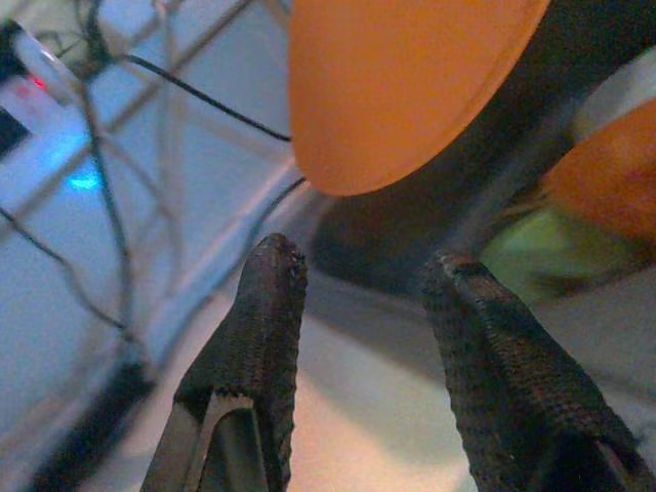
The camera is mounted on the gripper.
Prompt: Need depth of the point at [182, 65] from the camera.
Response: 16.9 in.

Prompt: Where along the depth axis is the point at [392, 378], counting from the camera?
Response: 7.4 in.

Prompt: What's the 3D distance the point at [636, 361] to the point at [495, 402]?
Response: 3.2 in.

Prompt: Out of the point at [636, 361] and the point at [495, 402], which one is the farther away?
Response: The point at [636, 361].

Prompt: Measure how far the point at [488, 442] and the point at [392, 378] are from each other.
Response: 4.9 in.

